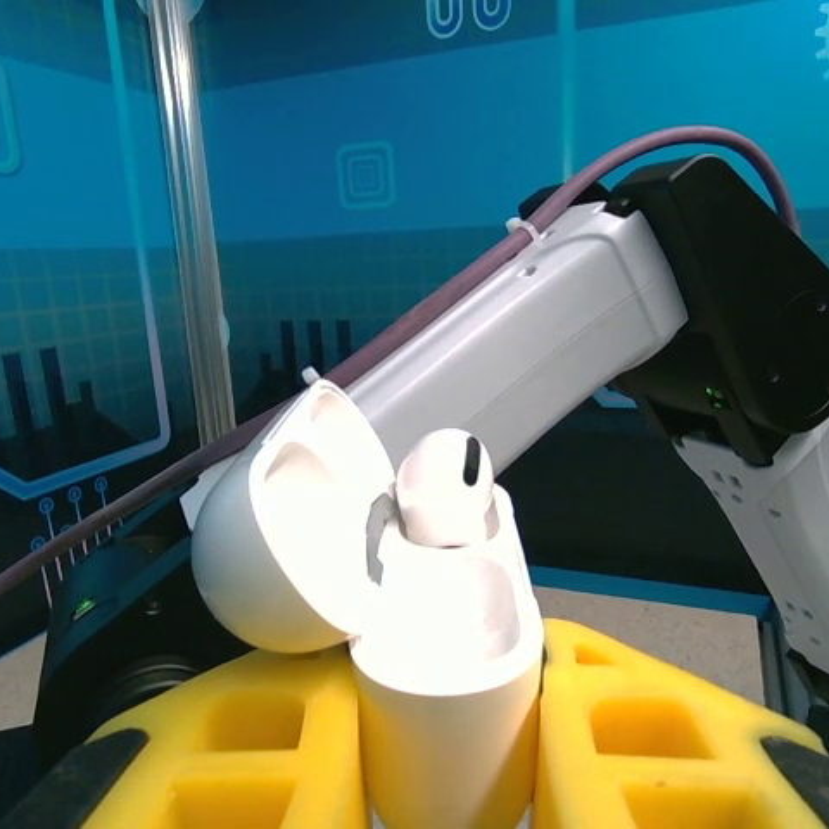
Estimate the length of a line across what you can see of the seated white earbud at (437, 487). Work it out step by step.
True size ≈ 1.4 cm
Opposite edges: (394, 487), (493, 487)
Apparent size = 493 - 394 = 99 px
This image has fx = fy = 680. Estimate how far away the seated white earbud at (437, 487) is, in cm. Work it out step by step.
Depth = focal length * true size / apparent size = 680 * 1.4 / 99 = 9.6 cm
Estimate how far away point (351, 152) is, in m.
0.810
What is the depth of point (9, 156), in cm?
68.6
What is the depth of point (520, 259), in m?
0.239
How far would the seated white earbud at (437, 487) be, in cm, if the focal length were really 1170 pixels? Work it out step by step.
Depth = focal length * true size / apparent size = 1170 * 1.4 / 99 = 16.5 cm
